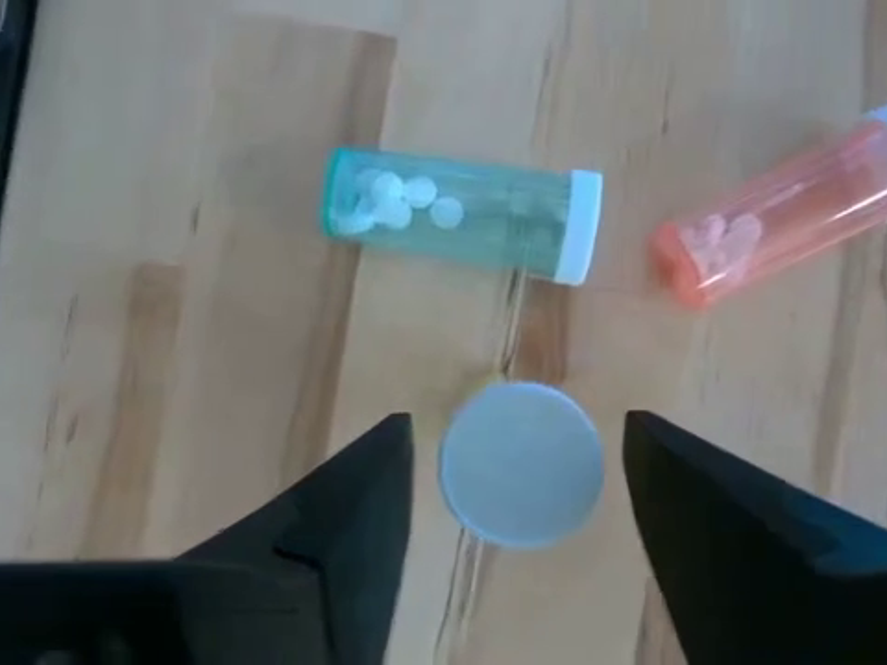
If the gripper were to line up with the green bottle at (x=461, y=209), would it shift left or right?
Left.

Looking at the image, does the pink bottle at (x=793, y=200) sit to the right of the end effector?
Yep.

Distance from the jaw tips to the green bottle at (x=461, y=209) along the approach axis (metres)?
Approximately 0.056 metres.

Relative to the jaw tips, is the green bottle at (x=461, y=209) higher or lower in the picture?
Higher.

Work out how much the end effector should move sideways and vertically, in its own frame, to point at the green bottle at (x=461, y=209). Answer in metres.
Left by 0.014 metres, up by 0.032 metres.

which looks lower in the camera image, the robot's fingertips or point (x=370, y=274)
The robot's fingertips.

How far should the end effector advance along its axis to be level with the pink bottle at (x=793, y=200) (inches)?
Approximately 2.4 inches.

